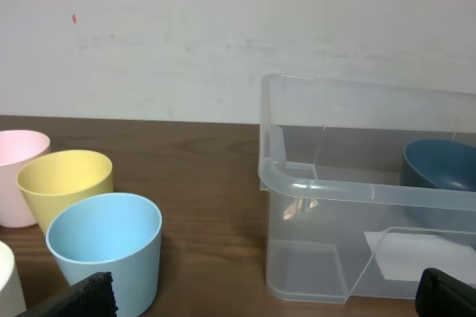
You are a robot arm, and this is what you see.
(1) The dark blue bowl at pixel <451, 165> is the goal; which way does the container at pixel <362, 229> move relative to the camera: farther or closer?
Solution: Farther
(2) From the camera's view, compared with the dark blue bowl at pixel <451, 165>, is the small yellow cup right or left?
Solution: Left
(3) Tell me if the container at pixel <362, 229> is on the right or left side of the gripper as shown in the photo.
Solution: Right
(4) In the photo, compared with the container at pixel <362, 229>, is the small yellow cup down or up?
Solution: Up
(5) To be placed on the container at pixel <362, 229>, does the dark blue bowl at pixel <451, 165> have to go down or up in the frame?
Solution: Down
